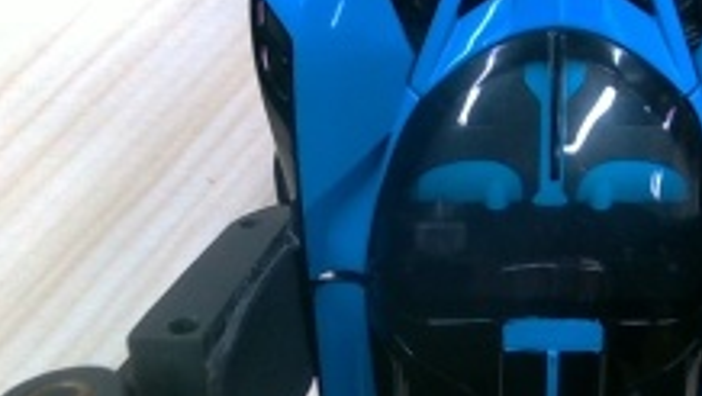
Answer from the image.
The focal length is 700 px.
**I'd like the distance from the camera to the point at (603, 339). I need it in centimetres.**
Close to 7.2 cm.

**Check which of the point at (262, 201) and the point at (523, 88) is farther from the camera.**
The point at (262, 201), it's more distant.

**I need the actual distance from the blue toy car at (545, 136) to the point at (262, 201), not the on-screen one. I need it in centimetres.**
It comes to 12.1 cm.

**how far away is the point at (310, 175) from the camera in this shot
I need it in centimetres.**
The point at (310, 175) sits about 8.1 cm away.

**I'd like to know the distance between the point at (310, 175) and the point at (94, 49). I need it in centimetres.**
The distance is about 14.8 cm.

